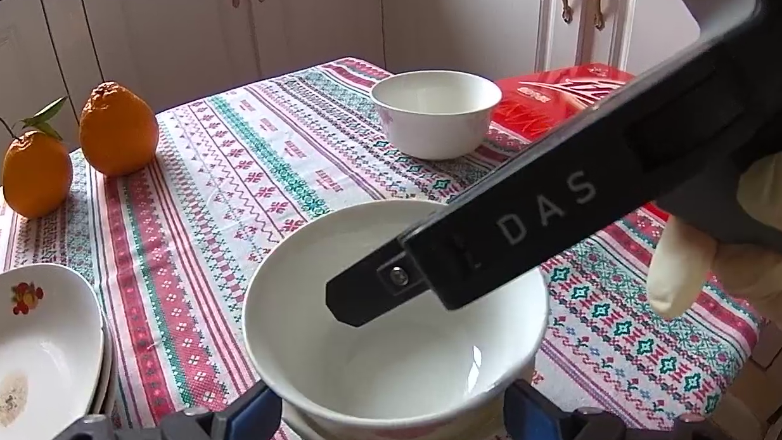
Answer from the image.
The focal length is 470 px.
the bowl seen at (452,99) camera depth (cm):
41.6
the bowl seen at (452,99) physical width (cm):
8.8
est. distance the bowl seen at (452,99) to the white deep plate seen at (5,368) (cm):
41.9
